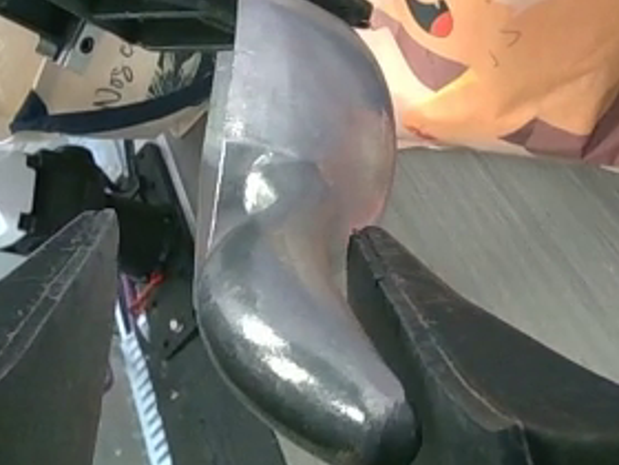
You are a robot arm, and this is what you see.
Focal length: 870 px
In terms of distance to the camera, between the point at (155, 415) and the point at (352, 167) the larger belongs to the point at (155, 415).
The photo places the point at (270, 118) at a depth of 6 inches.
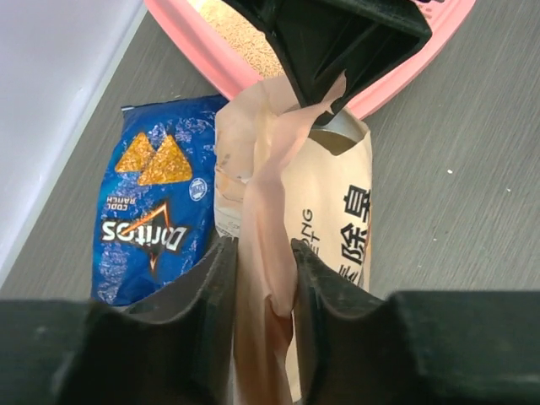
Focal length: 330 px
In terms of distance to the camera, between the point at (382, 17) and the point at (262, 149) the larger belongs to the point at (262, 149).
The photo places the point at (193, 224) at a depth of 16 inches.
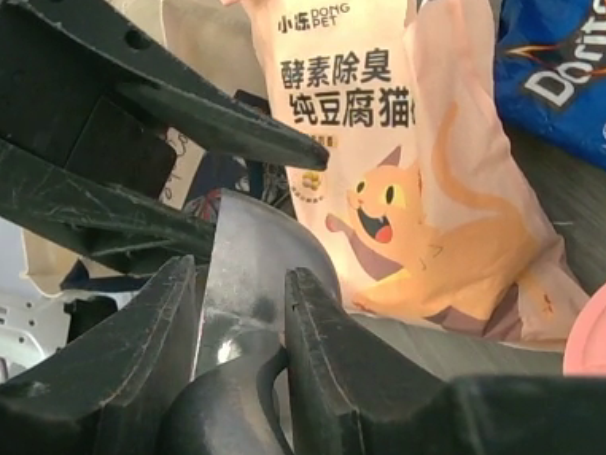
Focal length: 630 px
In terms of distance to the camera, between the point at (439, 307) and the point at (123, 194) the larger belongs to the point at (439, 307).
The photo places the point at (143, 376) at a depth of 3 inches.
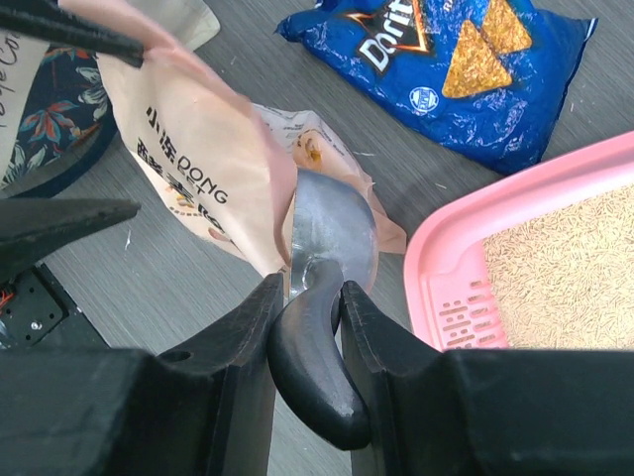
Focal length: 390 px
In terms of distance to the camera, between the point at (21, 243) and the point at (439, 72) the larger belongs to the point at (439, 72).
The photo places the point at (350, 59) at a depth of 15 inches.
